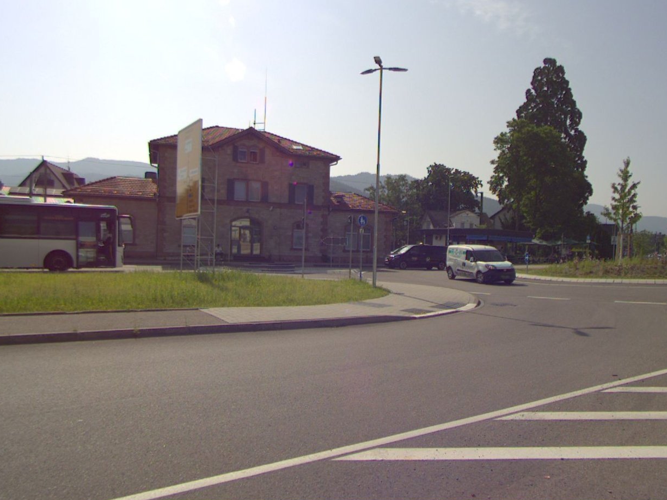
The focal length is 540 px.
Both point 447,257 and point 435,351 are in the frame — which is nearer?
point 435,351

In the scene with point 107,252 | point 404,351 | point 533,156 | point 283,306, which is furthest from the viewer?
point 533,156

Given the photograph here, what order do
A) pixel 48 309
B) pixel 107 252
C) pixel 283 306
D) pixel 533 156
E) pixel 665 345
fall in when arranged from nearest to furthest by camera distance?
pixel 665 345
pixel 48 309
pixel 283 306
pixel 107 252
pixel 533 156

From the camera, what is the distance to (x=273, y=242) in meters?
44.4

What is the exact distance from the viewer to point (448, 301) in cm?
1618

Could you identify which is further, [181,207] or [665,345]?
[181,207]

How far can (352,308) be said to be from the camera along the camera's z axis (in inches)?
515

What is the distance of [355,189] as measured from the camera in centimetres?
4950

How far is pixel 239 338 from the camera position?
9.33 m

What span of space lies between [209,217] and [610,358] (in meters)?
37.8

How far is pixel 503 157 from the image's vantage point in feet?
215

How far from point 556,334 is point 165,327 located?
294 inches

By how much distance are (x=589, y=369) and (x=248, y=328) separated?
622cm

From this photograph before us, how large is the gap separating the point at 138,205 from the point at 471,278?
88.6ft

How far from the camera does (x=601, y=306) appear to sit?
15.2m

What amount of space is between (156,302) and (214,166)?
1251 inches

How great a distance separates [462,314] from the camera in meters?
13.2

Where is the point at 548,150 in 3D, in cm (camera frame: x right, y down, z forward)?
(2524, -1117, 6336)

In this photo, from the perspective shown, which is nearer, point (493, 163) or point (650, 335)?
point (650, 335)

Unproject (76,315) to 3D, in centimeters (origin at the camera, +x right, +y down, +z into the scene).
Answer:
(-493, 121, 1021)

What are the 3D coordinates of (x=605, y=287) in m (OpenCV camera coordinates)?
(10.71, 1.42, 21.20)

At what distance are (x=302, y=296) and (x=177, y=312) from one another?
4510mm

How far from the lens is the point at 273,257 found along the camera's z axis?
42.2 meters
